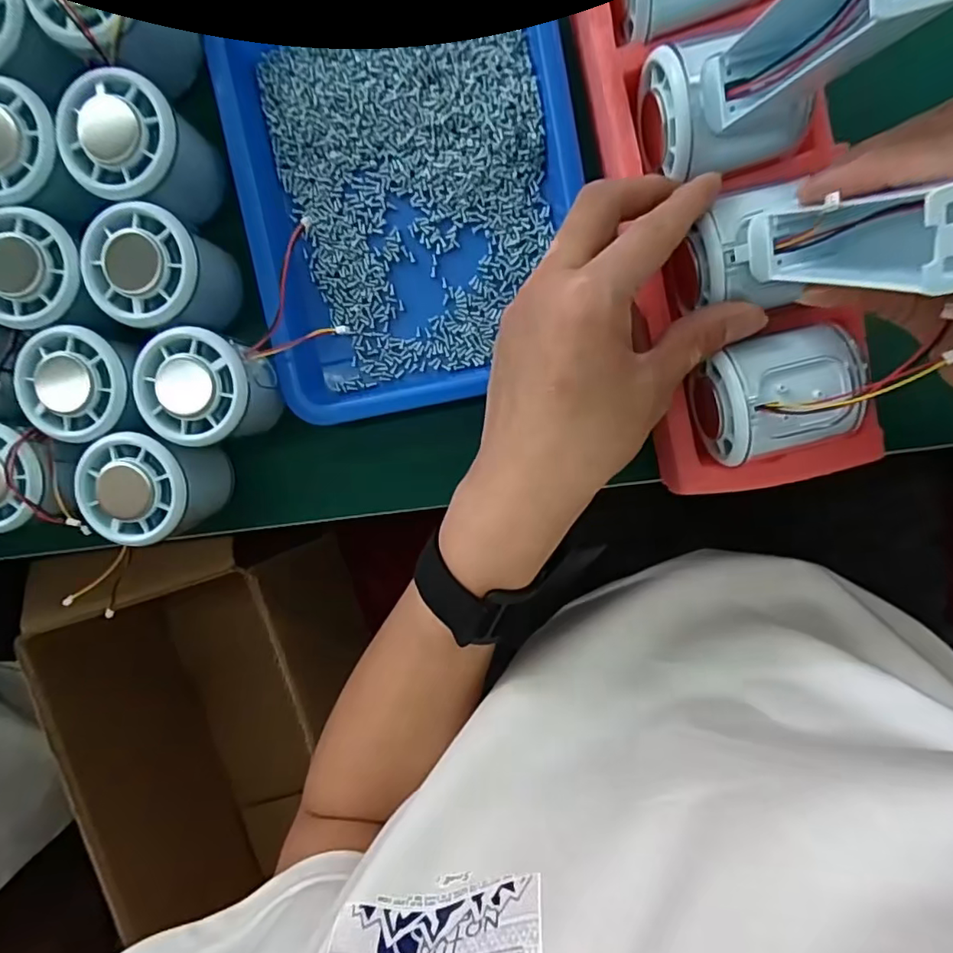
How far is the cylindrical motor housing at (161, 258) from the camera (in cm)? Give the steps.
Opposite edges: (80, 269), (240, 269)
Actual size ≈ 8.3 cm
Size in the image = 240 − 80 = 160 px
Focal length ≈ 560 px
Distance = focal length × actual size / size in the image = 560 × 8.3 / 160 = 29.1 cm
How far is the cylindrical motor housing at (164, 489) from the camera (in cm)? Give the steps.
Opposite edges: (74, 487), (233, 487)
Actual size ≈ 8.7 cm
Size in the image = 233 − 74 = 159 px
Distance = focal length × actual size / size in the image = 560 × 8.7 / 159 = 30.6 cm
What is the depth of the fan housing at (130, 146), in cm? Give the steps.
Opposite edges: (71, 84), (203, 224)
Actual size ≈ 9.7 cm
Size in the image = √((203 − 71)² + (224 − 84)²) = 192 px
Distance = focal length × actual size / size in the image = 560 × 9.7 / 192 = 28.3 cm
